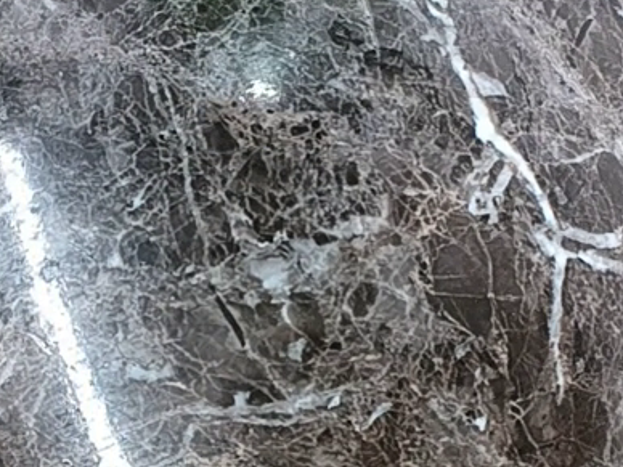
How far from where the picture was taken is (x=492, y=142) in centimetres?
17.2

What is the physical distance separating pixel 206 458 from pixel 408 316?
0.074 metres

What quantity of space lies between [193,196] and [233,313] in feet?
0.131

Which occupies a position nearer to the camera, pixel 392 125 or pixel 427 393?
pixel 427 393

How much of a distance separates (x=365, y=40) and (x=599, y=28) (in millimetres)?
92

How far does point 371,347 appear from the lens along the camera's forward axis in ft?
0.524

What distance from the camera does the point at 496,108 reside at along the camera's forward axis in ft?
0.574

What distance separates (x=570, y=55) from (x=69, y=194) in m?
0.184

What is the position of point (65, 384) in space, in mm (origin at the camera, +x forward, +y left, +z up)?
(161, 80, -49)

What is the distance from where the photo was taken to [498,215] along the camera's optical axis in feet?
0.547

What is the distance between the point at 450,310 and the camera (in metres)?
0.161

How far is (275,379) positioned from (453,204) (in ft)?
0.251

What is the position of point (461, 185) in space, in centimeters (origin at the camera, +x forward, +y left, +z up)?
(17.0, -4.7, 1.5)

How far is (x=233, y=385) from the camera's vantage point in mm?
159

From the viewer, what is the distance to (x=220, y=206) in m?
0.172

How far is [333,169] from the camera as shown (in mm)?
173

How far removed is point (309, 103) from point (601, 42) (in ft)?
0.372

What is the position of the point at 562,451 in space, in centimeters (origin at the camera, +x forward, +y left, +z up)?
(14.9, -7.8, -6.6)

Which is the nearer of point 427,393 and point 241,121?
point 427,393

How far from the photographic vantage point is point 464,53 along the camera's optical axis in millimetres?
180

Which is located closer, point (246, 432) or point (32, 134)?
point (246, 432)
